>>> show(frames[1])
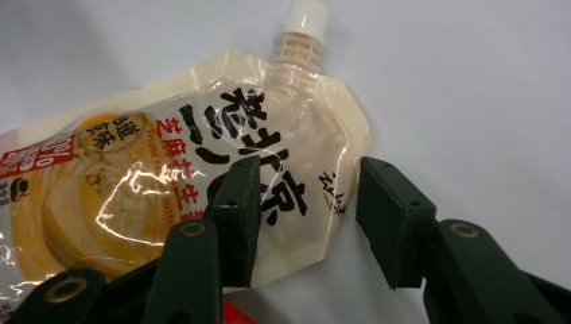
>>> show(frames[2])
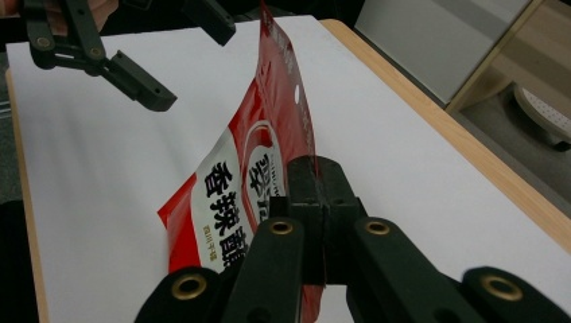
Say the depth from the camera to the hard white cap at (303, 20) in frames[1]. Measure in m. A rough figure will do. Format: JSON {"estimate_m": 0.12}
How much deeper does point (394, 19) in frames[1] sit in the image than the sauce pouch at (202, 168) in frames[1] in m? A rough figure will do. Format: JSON {"estimate_m": 0.03}
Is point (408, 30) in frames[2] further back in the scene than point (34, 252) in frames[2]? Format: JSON {"estimate": true}
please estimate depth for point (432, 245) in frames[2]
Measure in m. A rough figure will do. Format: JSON {"estimate_m": 0.32}
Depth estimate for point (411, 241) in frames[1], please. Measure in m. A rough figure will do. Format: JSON {"estimate_m": 0.07}
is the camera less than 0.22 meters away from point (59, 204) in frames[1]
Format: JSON {"estimate": true}
